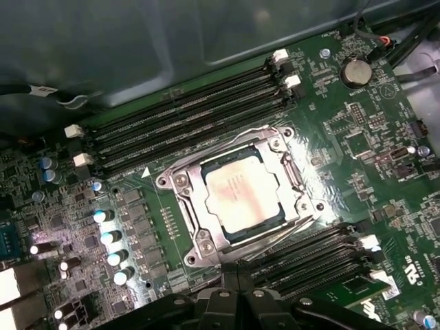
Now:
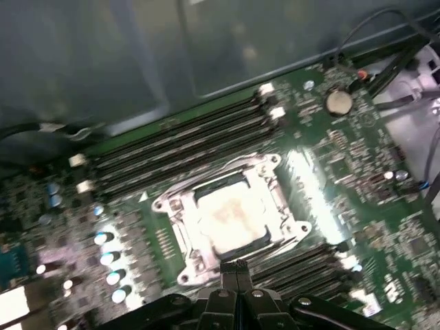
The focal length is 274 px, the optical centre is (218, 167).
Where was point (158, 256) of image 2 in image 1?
[163, 236]
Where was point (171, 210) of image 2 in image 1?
[177, 187]
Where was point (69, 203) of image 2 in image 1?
[64, 179]
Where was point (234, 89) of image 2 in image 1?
[245, 56]
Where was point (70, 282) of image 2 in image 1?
[66, 264]
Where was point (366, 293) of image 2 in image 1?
[387, 275]
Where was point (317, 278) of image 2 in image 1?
[334, 259]
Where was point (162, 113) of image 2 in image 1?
[166, 82]
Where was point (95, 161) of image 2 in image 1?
[92, 133]
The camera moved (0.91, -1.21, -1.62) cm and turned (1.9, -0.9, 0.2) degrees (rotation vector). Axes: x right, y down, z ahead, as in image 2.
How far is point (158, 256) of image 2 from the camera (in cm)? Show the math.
Same point in image 1: (163, 236)
Lens distortion: small
Without the rotation = (163, 236) rotated by (-1.9, 0.9, -0.2) degrees = (167, 246)
Shift in y = 246 − 256 = -10 px
Pixels from centre = 246 − 167 = 79 px
Depth = (focal length × move down − pixels from centre × move ahead) / shift = (274 × (-1.21) − 79 × (-1.62)) / (-10) = (-331.54 − (-127.98)) / (-10) = -203.56 / (-10) = 20.4 cm
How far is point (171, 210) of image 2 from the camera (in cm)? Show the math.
Same point in image 1: (177, 187)
Lens distortion: small
Without the rotation = (177, 187) rotated by (-1.9, 0.9, -0.2) degrees = (181, 196)
Shift in y = 196 − 210 = -14 px
Pixels from centre = 196 − 167 = 29 px
Depth = (focal length × move down − pixels from centre × move ahead) / shift = (274 × (-1.21) − 29 × (-1.62)) / (-14) = (-331.54 − (-46.98)) / (-14) = -284.56 / (-14) = 20.3 cm
